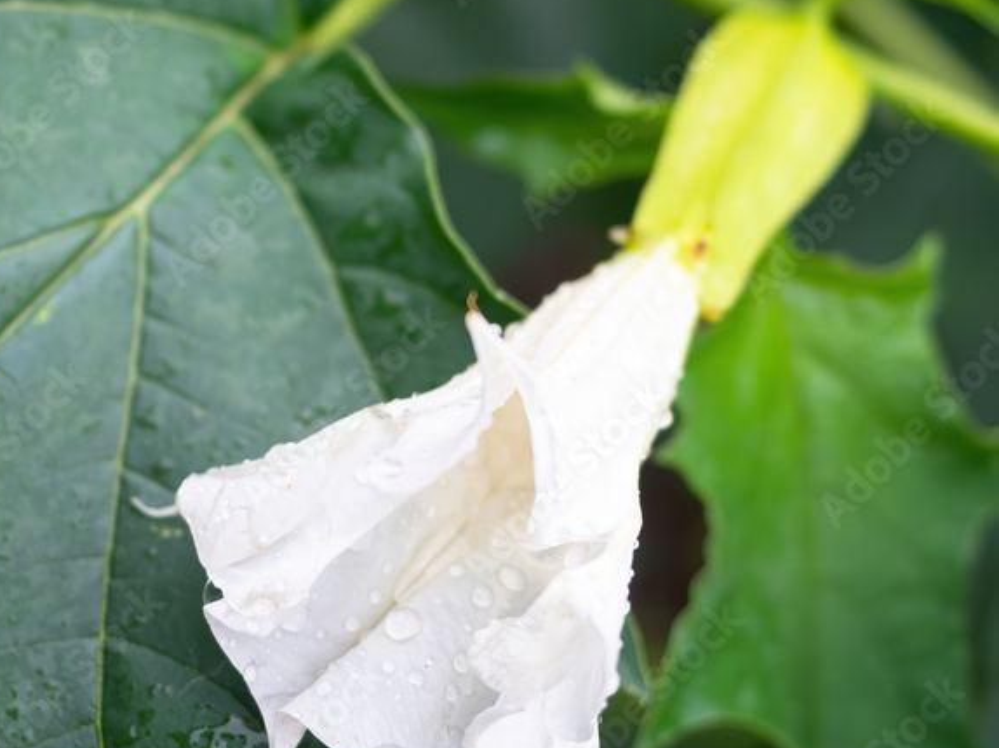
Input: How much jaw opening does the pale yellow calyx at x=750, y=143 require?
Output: 1.6 cm
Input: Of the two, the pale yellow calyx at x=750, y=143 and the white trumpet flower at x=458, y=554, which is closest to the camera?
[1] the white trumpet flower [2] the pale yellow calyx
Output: 1
